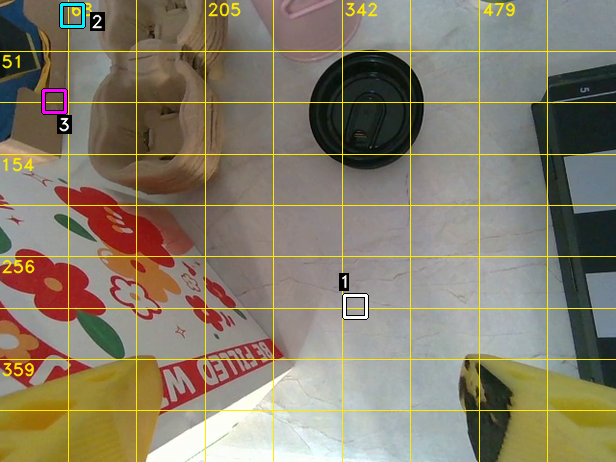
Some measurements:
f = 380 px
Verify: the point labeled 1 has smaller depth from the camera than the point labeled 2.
Yep
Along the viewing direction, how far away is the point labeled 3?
The camera is 44.0 centimetres from the point labeled 3.
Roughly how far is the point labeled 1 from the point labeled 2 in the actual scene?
Close to 50.3 centimetres.
